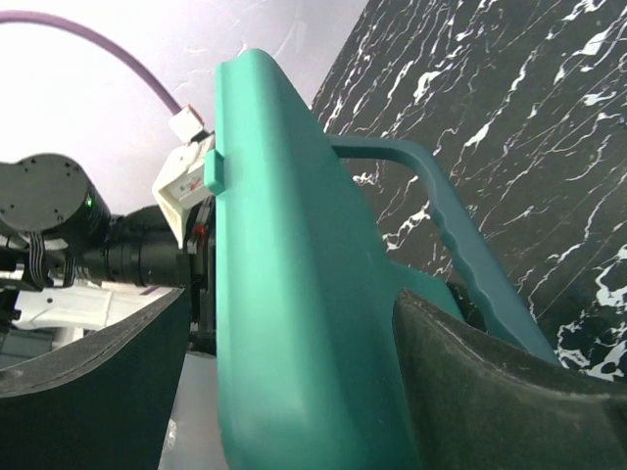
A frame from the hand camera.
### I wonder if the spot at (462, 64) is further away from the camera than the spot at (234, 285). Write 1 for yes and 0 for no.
1

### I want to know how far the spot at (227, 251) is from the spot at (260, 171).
3.0 cm

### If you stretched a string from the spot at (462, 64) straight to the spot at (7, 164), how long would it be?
42.8 cm

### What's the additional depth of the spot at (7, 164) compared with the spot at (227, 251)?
13.8 cm

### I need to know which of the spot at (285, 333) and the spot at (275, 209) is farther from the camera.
the spot at (275, 209)

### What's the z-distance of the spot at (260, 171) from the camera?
14.5 cm

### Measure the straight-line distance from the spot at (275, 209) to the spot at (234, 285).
2.7 cm

